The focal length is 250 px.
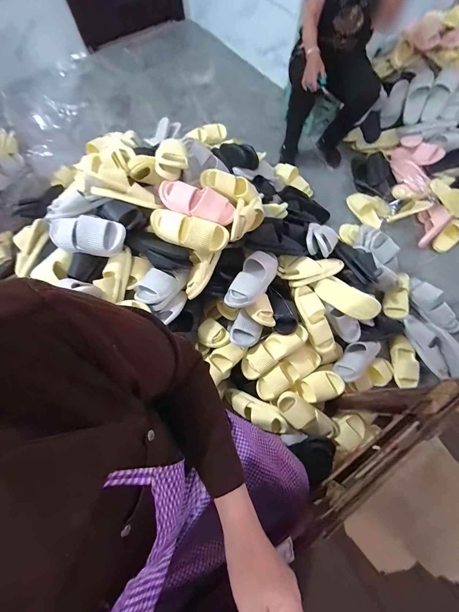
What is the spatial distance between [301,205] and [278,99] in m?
0.94

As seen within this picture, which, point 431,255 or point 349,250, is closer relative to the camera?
point 349,250

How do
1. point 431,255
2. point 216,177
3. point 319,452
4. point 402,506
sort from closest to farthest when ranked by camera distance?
point 402,506 → point 319,452 → point 216,177 → point 431,255

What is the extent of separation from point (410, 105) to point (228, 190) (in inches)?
55.25

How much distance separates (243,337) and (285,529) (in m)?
0.63

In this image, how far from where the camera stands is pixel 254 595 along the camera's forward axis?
244 millimetres

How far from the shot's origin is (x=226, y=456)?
32.0cm

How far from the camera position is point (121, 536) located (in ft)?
0.66

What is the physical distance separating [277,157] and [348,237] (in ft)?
2.95

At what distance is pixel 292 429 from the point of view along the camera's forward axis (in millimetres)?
921

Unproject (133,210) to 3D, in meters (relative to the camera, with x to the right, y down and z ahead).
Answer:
(-0.350, -0.350, 0.907)

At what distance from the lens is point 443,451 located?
34.0 centimetres

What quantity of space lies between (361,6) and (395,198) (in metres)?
0.91

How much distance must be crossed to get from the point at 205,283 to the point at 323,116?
1.57 meters

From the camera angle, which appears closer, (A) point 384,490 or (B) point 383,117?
(A) point 384,490

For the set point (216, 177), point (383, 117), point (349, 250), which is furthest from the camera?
point (383, 117)

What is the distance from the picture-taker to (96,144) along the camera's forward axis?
4.026 ft

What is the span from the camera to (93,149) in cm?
120.3

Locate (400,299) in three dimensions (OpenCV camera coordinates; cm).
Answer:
(80.7, -3.0, 117.5)

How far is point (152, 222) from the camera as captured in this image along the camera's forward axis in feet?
3.03

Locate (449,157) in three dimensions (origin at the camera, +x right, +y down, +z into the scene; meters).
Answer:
(1.230, -0.829, 1.392)

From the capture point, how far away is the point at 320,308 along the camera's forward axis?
1011mm

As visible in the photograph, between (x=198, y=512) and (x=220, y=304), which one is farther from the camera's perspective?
(x=220, y=304)
